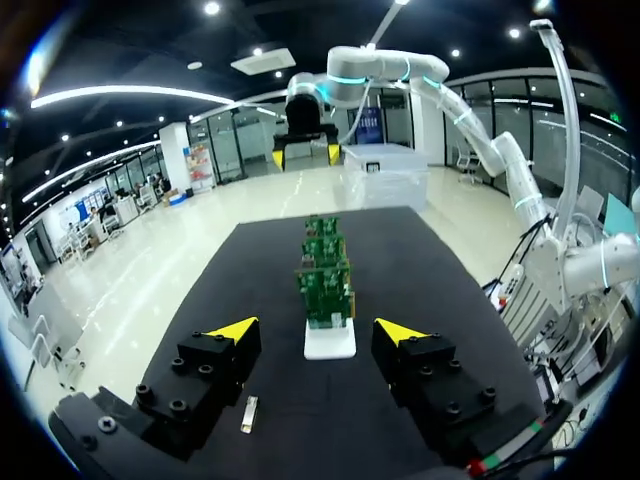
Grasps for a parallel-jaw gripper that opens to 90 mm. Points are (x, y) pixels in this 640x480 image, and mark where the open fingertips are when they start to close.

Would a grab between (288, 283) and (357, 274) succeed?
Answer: Yes

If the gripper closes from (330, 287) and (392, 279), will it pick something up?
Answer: No

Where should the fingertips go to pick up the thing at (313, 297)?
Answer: [[292, 285], [354, 278]]

